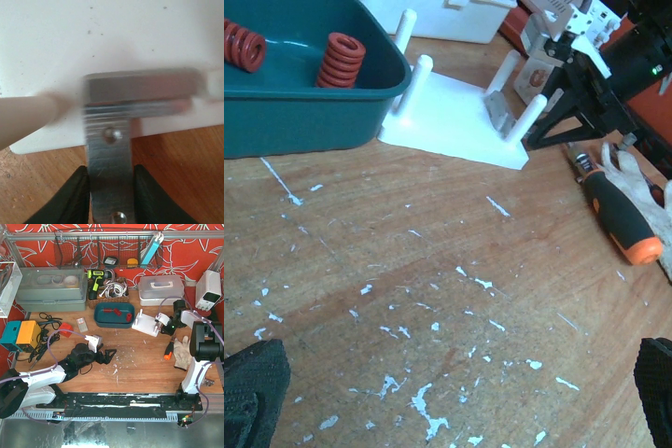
- Straight-line distance, gripper fingertips to the orange-and-black screwdriver located at (620, 215)?
[A] 68 cm [B] 33 cm
- B
- Distance from the end of the fingers to the worn glove located at (661, 209), please.
[A] 45 cm [B] 29 cm
- A
